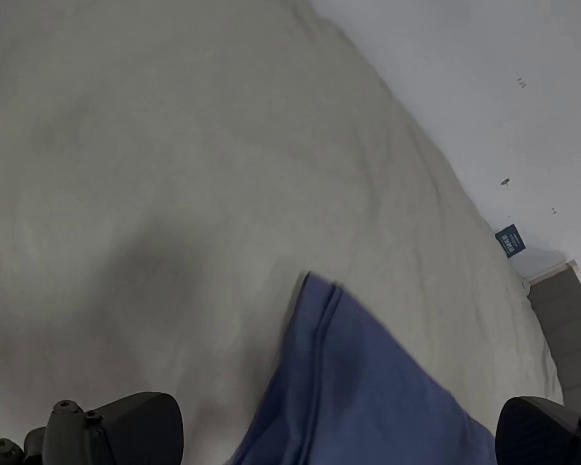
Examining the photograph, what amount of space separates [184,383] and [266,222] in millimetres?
111

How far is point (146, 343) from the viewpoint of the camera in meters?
0.11

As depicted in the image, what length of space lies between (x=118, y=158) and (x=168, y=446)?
5.53 inches

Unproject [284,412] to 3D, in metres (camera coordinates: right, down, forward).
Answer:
(-0.006, 0.090, 0.124)

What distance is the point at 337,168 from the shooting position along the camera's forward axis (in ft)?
0.93

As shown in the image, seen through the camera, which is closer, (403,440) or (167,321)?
(167,321)

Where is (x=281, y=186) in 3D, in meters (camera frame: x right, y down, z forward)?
(-0.007, -0.035, 0.215)

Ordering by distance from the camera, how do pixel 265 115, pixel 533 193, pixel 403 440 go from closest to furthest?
pixel 403 440, pixel 265 115, pixel 533 193

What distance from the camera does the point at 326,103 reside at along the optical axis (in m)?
0.36

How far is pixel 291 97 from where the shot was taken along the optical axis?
29.9 centimetres

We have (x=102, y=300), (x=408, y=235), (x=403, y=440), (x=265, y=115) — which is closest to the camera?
(x=102, y=300)

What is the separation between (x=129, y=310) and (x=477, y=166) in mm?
1253

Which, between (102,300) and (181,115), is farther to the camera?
(181,115)

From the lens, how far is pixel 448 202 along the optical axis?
596 mm

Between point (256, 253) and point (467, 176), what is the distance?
1.18 metres

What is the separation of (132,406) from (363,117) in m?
0.47

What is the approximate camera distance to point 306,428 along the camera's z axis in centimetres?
12.3

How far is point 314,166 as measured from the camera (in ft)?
0.84

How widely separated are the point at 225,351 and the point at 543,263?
1617 mm

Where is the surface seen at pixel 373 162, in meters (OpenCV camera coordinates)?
(0.107, -0.094, 0.357)

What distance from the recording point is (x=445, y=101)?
2.988ft

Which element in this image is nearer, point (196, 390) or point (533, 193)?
point (196, 390)

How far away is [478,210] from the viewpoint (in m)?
1.08
